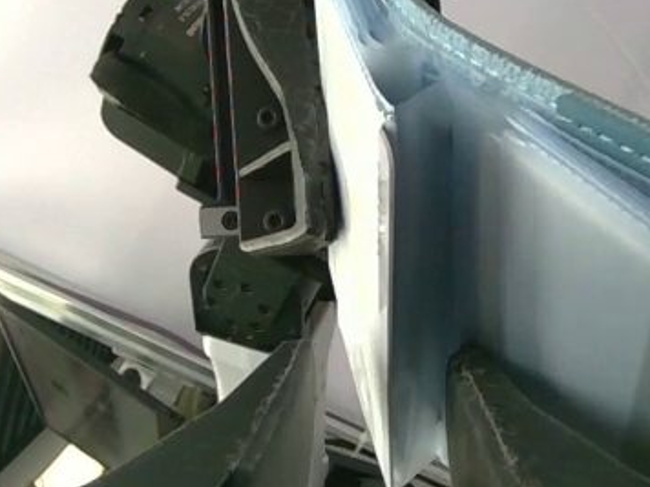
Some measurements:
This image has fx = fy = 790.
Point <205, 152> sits 13 in from the camera.
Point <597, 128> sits 4 in from the camera.
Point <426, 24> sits 5 in from the camera.
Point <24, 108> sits 30 in from the camera.
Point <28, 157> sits 31 in from the camera.
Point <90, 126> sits 30 in from the camera.
